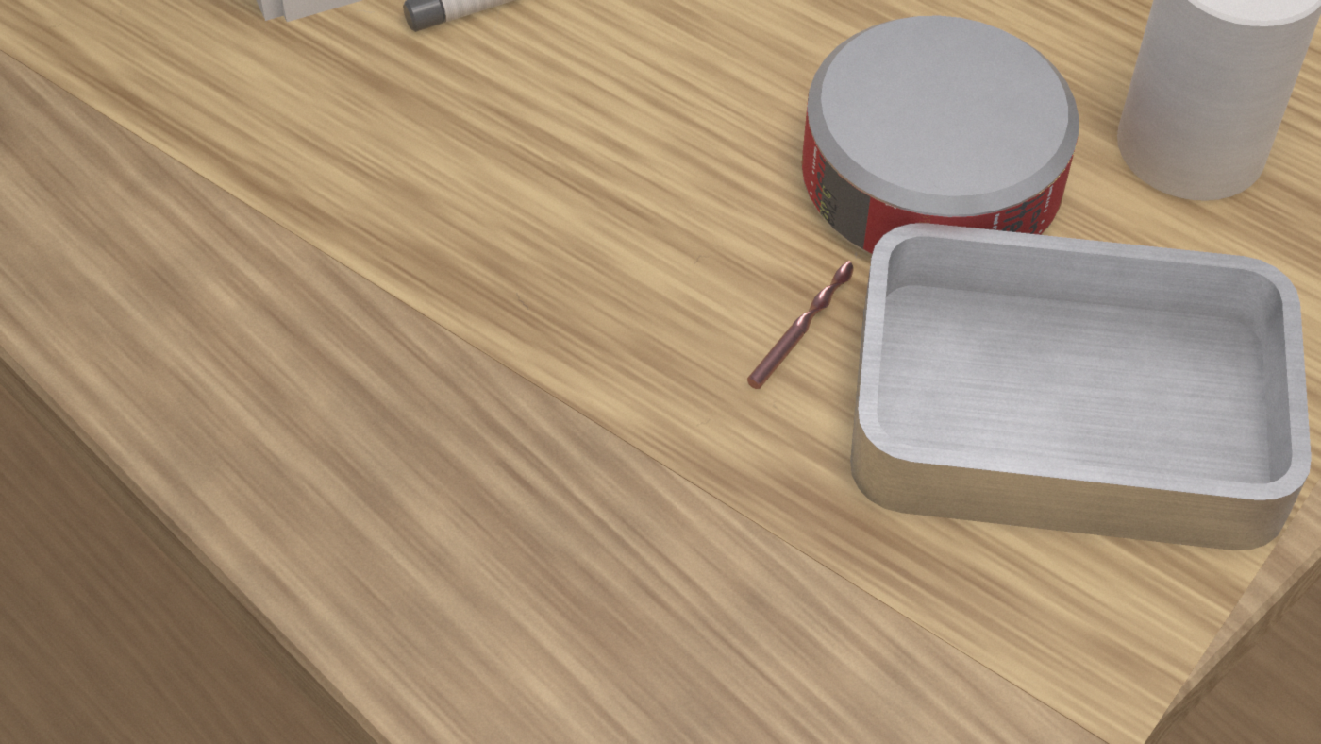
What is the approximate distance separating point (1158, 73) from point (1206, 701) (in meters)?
1.047

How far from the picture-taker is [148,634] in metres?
1.611

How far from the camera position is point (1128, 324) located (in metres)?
0.630

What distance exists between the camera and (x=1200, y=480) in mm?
569

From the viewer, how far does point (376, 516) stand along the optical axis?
23.27 inches

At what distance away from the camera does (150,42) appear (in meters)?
0.702

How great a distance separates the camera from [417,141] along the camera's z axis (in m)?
0.676

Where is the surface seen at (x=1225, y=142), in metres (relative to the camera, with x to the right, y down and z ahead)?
(0.176, -0.072, 0.640)

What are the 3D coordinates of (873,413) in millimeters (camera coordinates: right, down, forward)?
(60, 12, 581)

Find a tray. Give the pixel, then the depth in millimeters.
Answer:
[1080, 387], 616 millimeters

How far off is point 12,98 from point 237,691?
0.964 metres

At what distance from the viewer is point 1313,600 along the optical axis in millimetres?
1640

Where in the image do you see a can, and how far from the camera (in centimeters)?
(937, 131), 63.4 centimeters

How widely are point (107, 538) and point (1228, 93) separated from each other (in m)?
1.230

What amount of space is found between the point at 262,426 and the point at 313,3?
0.567 ft

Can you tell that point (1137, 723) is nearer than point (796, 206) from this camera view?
Yes

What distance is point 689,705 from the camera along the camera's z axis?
55.7 centimetres

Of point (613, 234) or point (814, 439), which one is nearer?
point (814, 439)

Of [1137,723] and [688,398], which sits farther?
[688,398]
